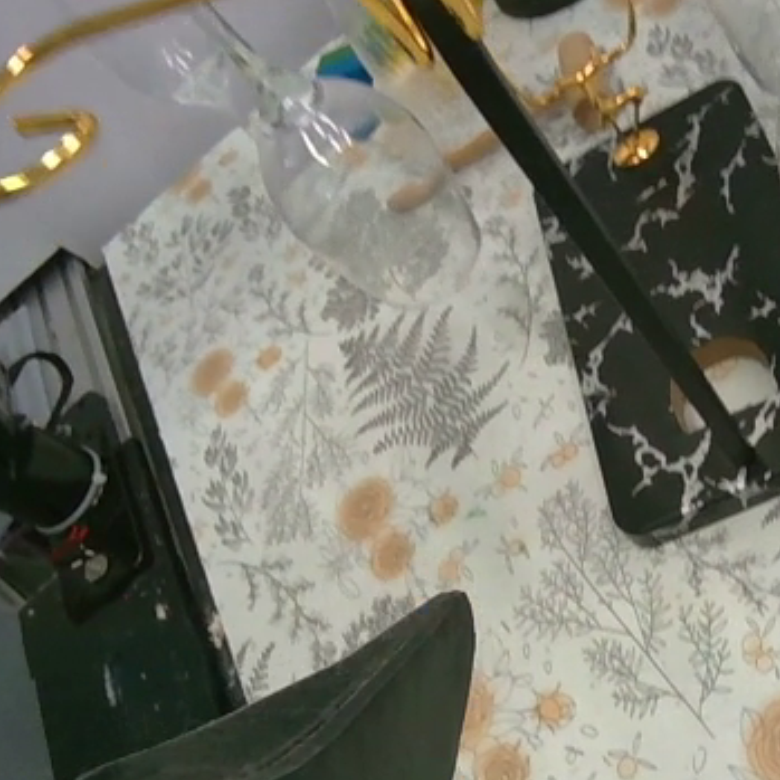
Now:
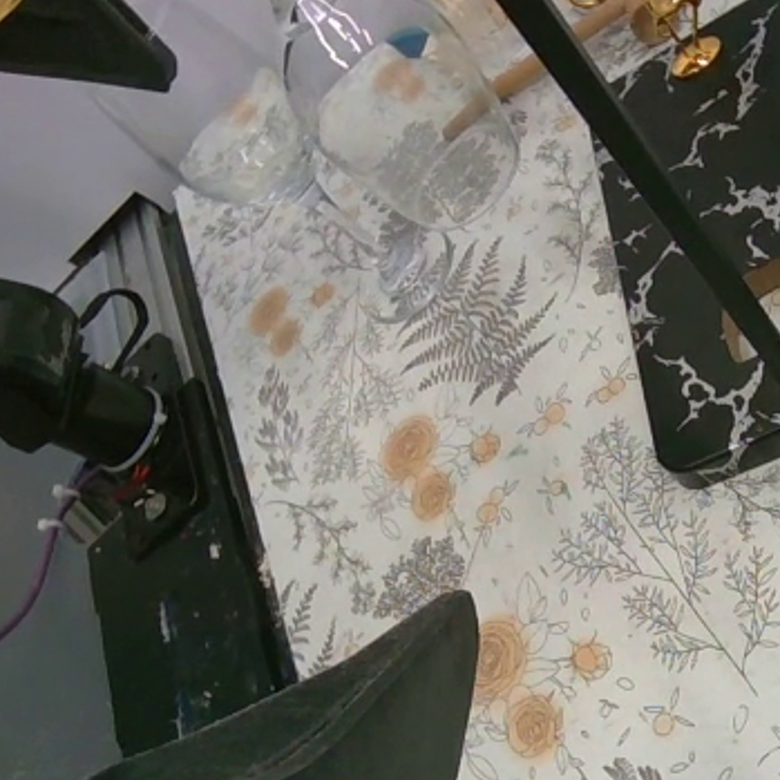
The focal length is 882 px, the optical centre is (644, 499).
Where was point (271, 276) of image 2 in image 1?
[213, 337]
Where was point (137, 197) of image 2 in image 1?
[63, 253]
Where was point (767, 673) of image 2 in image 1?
[722, 717]
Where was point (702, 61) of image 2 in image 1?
[642, 152]
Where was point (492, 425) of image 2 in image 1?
[449, 488]
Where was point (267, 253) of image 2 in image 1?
[207, 314]
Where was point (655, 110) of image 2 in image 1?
[602, 196]
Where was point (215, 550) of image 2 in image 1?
[162, 611]
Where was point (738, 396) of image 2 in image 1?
[688, 464]
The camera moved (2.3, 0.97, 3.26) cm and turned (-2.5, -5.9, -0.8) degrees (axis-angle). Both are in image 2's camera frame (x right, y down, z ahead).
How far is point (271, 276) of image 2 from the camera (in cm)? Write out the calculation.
Same point in image 1: (213, 337)
Lens distortion: small
With the camera's turn undone = (213, 337) rotated by (2.5, 5.9, 0.8) degrees = (320, 300)
Parallax in x = 320 - 271 = 49 px
Pixels from centre = 320 - 644 = -324 px
Depth = (focal length × move right - pixels from centre × move ahead) / parallax = (882 × 2.3 - (-324) × 3.26) / 49 = (2028.6 - (-1056.24)) / 49 = 3084.84 / 49 = 63.0 cm
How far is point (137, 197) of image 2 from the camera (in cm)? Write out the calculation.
Same point in image 1: (63, 253)
Lens distortion: too large to triangulate
Estimated depth ≈ 80.6 cm
